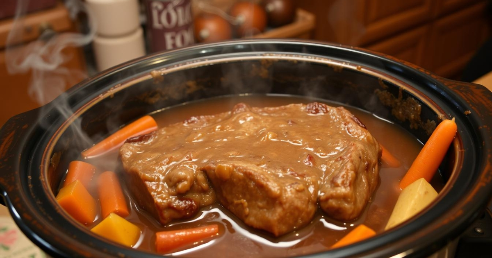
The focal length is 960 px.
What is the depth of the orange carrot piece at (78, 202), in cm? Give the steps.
Edge pixels: (64, 186), (92, 222)
Actual size ≈ 3.6 cm
Size in the image = √((92 − 64)² + (222 − 186)²) = 46 px
Depth = focal length × actual size / size in the image = 960 × 3.6 / 46 = 75.1 cm
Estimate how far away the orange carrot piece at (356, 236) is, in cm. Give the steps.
Edge pixels: (331, 247), (375, 232)
Actual size ≈ 3.5 cm
Size in the image = √((375 − 331)² + (247 − 232)²) = 46 px
Depth = focal length × actual size / size in the image = 960 × 3.5 / 46 = 73.0 cm
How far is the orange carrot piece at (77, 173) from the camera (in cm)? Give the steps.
Edge pixels: (72, 161), (64, 187)
Actual size ≈ 2.2 cm
Size in the image = √((72 − 64)² + (187 − 161)²) = 27 px
Depth = focal length × actual size / size in the image = 960 × 2.2 / 27 = 78.2 cm
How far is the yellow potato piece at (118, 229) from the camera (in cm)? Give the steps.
Edge pixels: (100, 221), (138, 240)
Actual size ≈ 3.2 cm
Size in the image = √((138 − 100)² + (240 − 221)²) = 42 px
Depth = focal length × actual size / size in the image = 960 × 3.2 / 42 = 73.1 cm
